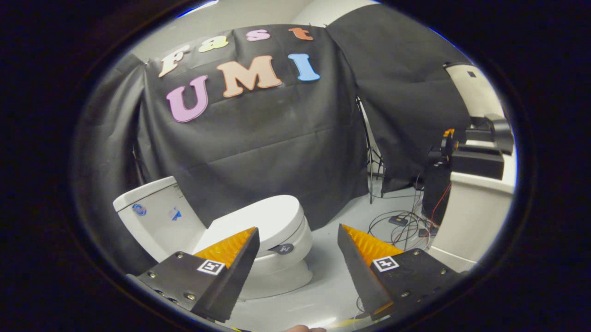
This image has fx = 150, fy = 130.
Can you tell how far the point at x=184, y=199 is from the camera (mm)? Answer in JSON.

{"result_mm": 523}

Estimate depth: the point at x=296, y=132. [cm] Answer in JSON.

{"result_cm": 86.4}

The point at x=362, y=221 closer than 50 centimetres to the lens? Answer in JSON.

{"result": false}

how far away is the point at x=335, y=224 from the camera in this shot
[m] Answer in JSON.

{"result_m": 0.967}

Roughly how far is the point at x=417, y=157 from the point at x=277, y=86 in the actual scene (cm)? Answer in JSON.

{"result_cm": 114.9}

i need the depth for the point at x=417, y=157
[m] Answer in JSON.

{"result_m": 0.900}

